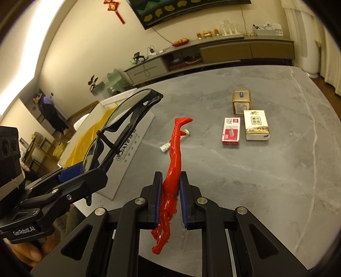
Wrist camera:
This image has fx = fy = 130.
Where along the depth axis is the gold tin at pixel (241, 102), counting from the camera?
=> About 26.0 cm.
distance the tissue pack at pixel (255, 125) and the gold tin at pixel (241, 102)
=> About 6.7 cm.
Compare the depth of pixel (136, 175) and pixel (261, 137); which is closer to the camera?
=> Pixel (261, 137).
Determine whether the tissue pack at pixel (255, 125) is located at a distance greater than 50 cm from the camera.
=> No.
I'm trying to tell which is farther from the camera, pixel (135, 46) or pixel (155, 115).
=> Pixel (135, 46).
